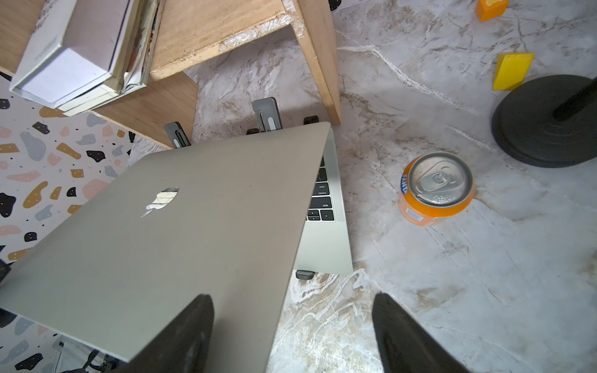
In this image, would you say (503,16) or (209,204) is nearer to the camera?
(209,204)

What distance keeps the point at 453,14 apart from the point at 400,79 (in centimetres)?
13.3

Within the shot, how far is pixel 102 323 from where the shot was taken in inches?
4.72

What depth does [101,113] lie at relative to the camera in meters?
0.366

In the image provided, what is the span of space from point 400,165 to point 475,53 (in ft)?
0.662

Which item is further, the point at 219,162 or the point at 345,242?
the point at 345,242

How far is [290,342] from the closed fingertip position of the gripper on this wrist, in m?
0.301

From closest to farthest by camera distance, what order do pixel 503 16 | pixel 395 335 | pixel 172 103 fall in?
1. pixel 395 335
2. pixel 503 16
3. pixel 172 103

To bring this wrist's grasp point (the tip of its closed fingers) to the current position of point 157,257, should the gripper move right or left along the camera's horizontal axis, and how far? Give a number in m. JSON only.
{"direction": "left", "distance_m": 0.097}

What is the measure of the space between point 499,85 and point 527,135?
0.084m

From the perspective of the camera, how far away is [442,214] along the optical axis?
20.8cm

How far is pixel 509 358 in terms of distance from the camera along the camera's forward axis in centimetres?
23.8

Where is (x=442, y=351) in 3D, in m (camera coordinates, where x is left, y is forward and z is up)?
(-0.045, 0.063, -0.046)

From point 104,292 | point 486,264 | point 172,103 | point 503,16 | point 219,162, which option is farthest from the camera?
point 172,103

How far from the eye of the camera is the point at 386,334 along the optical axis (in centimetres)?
8.4

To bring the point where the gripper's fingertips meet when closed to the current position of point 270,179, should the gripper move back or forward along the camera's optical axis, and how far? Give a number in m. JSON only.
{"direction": "forward", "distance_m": 0.082}

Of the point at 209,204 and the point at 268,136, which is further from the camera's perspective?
the point at 268,136

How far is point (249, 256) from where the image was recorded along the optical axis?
123 millimetres

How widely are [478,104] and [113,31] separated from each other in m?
0.509

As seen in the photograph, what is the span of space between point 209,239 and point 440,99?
38.4 cm

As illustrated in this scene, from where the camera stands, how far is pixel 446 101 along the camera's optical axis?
0.329 m

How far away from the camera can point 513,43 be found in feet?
1.022

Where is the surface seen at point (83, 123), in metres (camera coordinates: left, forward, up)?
(0.596, 0.589, 0.162)

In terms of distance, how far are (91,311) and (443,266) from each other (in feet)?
1.187

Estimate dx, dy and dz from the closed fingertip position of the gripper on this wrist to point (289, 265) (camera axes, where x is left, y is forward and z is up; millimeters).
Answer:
(3, 16, 11)

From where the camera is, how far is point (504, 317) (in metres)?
0.247

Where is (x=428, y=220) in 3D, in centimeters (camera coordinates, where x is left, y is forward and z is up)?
(-15.5, 24.1, -3.8)
